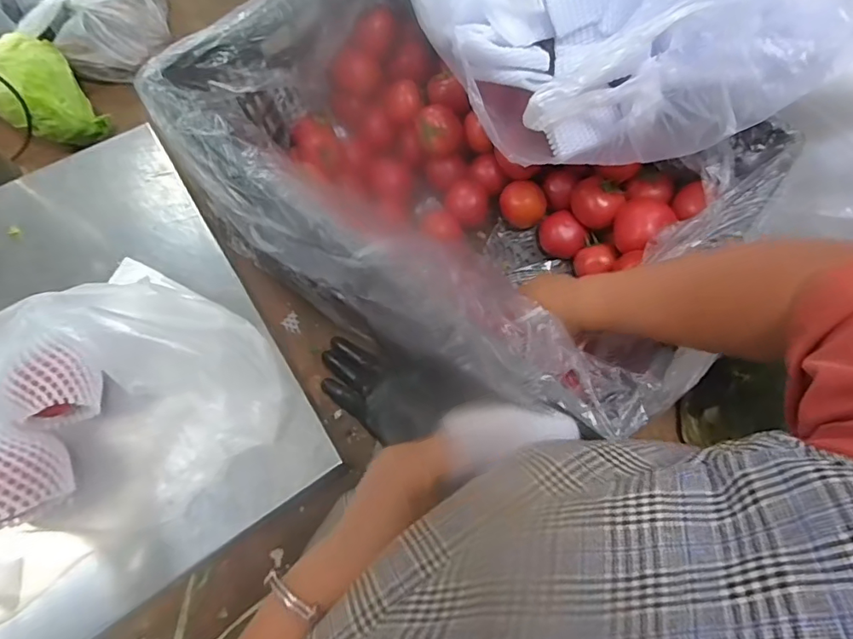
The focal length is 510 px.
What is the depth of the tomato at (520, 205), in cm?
72.3
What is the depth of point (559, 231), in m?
0.686
